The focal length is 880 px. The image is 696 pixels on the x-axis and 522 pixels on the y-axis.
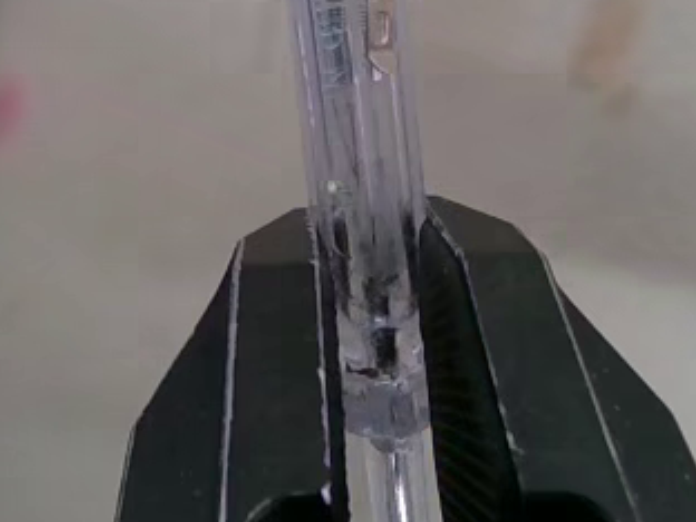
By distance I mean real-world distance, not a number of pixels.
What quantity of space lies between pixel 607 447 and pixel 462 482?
0.039 ft

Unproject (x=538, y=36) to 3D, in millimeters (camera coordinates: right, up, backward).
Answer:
(24, 29, -112)

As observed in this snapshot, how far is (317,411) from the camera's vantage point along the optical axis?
65 mm

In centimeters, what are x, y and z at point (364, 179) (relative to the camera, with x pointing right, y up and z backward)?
(0.2, 0.9, -9.7)

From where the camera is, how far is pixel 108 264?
125mm

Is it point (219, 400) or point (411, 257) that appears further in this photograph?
point (411, 257)

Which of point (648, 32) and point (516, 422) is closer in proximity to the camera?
point (516, 422)

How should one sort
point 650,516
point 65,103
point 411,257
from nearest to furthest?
point 650,516, point 411,257, point 65,103

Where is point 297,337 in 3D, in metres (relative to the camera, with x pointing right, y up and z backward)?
(-0.004, -0.006, -0.071)

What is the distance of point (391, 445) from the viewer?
3.93 inches

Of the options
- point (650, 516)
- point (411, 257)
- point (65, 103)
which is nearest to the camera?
point (650, 516)

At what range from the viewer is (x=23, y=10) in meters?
0.122

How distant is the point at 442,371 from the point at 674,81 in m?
0.057

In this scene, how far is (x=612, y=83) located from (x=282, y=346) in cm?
6.4

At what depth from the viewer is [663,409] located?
0.068m

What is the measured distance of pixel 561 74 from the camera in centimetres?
11.3

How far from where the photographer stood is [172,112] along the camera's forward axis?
12.1cm

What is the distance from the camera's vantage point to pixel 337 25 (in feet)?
0.321

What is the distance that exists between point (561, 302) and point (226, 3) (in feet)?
0.221

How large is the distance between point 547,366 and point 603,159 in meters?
0.052

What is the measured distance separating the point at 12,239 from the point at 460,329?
80mm

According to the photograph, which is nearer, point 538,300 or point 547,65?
point 538,300

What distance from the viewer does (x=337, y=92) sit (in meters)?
0.098
